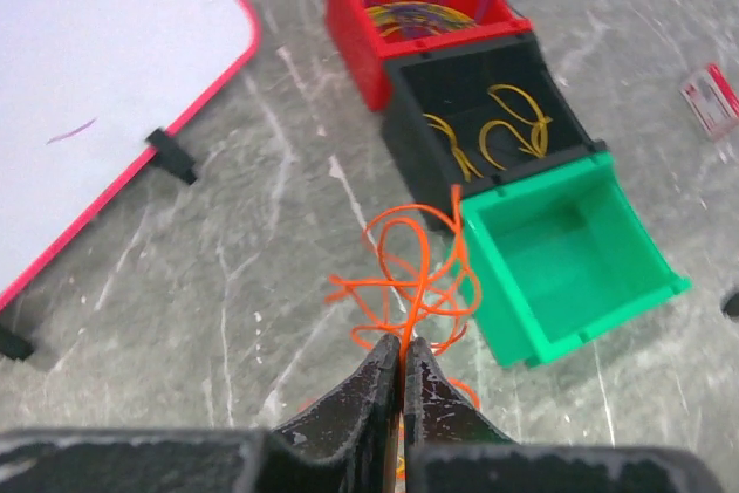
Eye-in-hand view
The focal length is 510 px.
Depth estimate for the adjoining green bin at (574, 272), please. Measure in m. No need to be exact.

Around 0.44 m

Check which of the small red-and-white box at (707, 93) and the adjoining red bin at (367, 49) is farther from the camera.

The small red-and-white box

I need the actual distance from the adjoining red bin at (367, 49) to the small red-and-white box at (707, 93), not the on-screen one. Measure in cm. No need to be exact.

Around 37 cm

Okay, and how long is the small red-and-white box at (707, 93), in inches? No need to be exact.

Around 3 in

